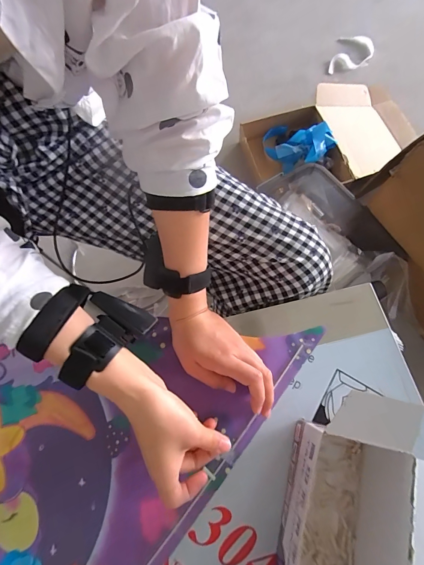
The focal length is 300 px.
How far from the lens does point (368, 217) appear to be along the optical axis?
2.514ft

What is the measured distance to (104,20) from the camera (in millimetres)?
193

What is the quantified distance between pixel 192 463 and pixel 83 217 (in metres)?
0.334

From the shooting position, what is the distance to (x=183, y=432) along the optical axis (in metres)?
0.274

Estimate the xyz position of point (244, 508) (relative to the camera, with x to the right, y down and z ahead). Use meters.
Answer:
(0.036, 0.252, 0.334)

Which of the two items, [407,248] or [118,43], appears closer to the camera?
[118,43]

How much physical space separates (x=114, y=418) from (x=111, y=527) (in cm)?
11.1

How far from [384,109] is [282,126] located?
0.380 meters

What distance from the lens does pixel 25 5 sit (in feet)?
0.556

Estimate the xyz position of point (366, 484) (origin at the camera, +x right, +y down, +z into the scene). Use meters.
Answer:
(0.166, 0.216, 0.321)

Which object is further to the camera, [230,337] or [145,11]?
[230,337]

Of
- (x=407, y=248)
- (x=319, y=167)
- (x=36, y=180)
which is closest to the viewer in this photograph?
(x=36, y=180)

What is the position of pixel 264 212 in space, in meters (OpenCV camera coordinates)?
(0.069, -0.091, 0.393)

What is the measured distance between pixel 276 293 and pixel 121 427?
0.261 metres

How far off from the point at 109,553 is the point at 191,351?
236 millimetres

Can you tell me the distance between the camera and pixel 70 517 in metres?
0.339

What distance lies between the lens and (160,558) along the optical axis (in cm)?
32.4

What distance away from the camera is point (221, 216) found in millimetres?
391

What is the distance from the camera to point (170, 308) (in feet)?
1.211

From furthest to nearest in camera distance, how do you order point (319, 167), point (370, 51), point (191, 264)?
point (370, 51)
point (319, 167)
point (191, 264)

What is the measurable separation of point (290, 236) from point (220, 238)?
0.091 m

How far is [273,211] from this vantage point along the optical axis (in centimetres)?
39.8

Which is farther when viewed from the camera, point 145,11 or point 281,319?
point 281,319
